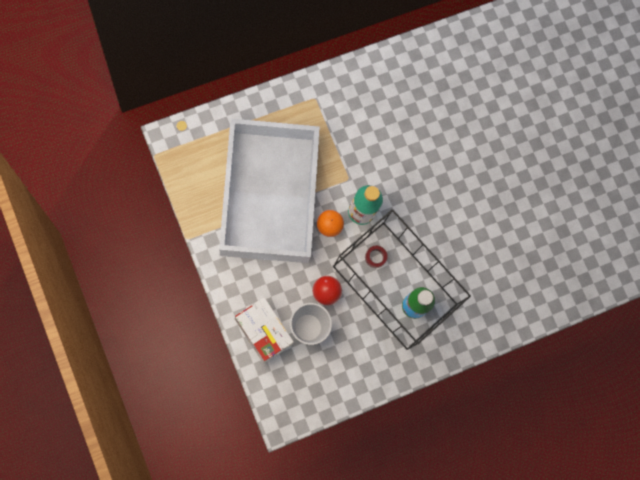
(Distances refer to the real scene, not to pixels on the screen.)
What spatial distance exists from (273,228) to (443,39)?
0.624 metres

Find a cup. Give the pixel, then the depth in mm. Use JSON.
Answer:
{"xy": [310, 323], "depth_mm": 2246}

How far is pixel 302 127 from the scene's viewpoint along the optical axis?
7.426 feet

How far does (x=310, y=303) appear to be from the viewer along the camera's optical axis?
2.183 metres

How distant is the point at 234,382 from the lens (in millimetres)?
2889

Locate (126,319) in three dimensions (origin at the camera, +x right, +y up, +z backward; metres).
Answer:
(-0.557, -0.229, -2.898)

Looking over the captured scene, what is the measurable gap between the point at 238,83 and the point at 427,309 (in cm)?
119.8

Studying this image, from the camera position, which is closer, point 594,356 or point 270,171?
point 270,171

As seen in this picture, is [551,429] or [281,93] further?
[551,429]

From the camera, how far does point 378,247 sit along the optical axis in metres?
2.281

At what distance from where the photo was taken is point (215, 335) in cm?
291.2

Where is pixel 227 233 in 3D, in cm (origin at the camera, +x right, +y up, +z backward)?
(-20.9, 1.5, -227.1)

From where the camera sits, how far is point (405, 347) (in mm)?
2252

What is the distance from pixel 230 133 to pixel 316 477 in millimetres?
1114

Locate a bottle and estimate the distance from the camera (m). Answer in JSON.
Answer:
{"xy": [365, 205], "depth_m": 2.174}

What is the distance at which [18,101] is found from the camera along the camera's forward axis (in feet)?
9.842

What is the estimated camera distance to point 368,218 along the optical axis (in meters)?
2.246

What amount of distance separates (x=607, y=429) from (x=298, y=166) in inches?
52.04

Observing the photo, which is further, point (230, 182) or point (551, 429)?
point (551, 429)
